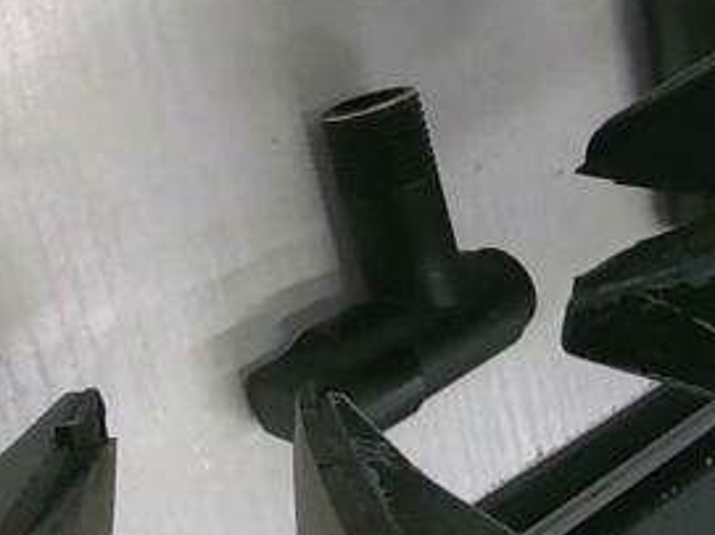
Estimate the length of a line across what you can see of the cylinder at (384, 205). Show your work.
Real size ≈ 1.9 cm
Opposite edges: (346, 215), (441, 191)
Apparent size = √((441 - 346)² + (215 - 191)²) = 98 px
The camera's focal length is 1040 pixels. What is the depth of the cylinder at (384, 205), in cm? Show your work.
Distance from the camera = focal length · real size / apparent size = 1040 · 1.9 / 98 = 20.2 cm
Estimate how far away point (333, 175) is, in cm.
21.6
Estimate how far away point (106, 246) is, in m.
0.19
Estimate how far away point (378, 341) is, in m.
0.20
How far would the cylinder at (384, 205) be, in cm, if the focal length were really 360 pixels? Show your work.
Distance from the camera = focal length · real size / apparent size = 360 · 1.9 / 98 = 7.0 cm
